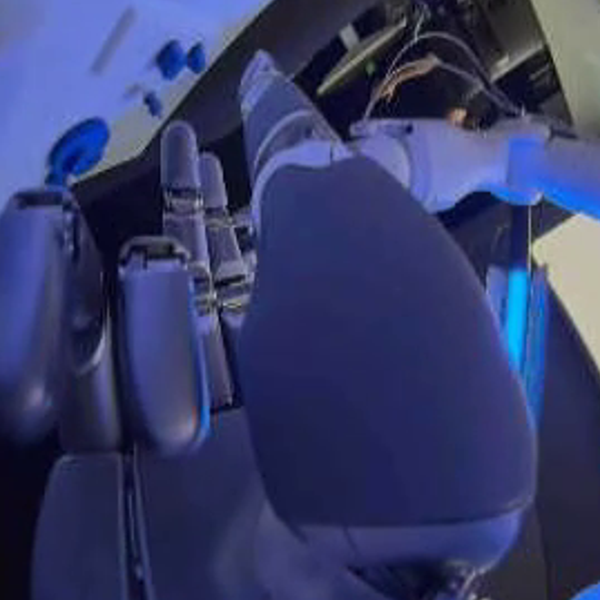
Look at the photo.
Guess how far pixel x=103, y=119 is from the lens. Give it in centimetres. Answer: approx. 21.1 centimetres
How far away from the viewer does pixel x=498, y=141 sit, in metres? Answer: approx. 0.401 metres
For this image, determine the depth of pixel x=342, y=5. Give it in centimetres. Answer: approx. 40.6 centimetres
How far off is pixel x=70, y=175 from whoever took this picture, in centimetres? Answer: approx. 21.3 centimetres
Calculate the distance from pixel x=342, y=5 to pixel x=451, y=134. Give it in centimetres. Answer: approx. 26.3 centimetres
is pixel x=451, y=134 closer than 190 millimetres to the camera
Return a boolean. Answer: false
